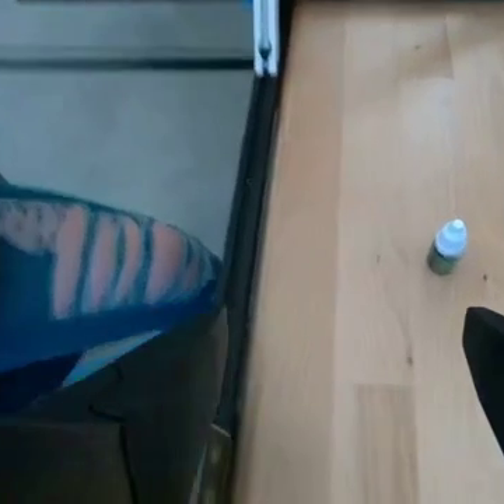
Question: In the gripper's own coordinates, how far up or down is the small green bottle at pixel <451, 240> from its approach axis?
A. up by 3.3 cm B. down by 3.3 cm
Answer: B. down by 3.3 cm

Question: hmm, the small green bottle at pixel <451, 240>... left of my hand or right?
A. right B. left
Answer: A. right

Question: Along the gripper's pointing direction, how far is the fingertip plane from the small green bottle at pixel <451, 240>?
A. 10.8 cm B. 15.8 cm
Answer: B. 15.8 cm

